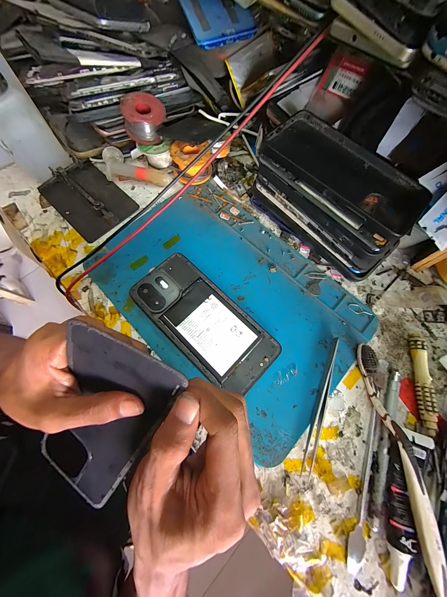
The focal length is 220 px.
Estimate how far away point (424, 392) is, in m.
0.208
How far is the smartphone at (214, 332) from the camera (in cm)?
23.0
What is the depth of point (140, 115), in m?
0.264
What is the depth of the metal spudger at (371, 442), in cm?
19.2
